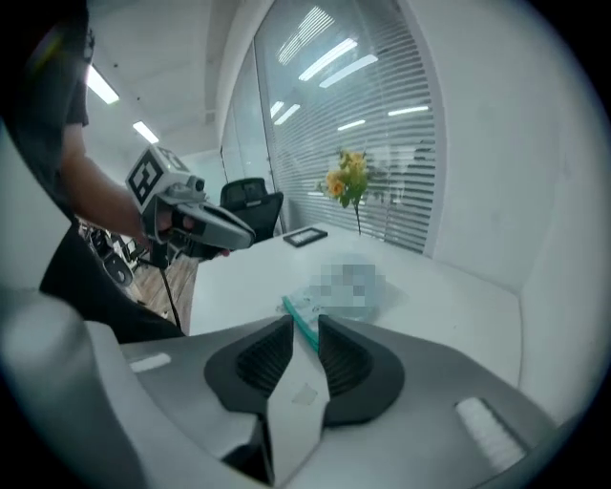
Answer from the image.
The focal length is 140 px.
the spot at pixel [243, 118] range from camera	131.0 cm
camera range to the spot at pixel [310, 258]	45.6 cm
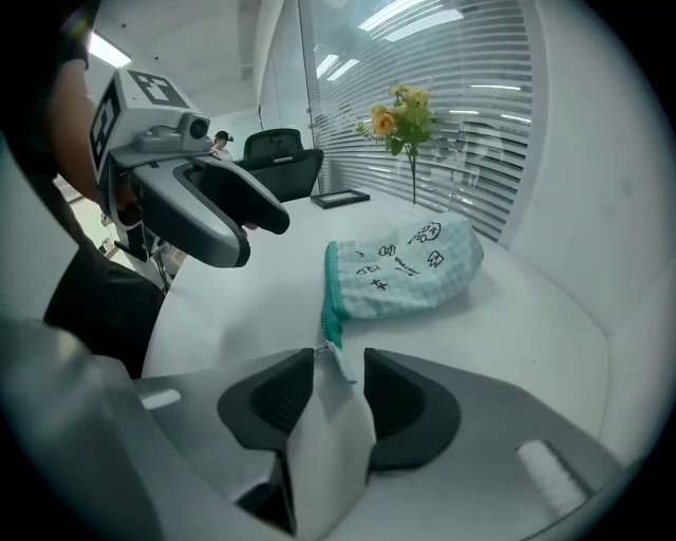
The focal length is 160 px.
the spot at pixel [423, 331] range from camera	14.0 cm
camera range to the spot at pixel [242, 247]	7.9 cm
